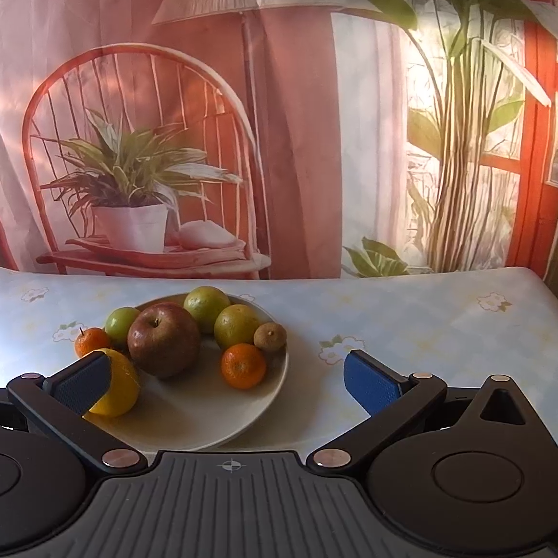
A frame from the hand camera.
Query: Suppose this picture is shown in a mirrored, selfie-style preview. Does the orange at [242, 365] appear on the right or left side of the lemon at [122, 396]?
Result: left
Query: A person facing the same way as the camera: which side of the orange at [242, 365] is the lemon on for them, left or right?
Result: left
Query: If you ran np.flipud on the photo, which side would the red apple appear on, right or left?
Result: left
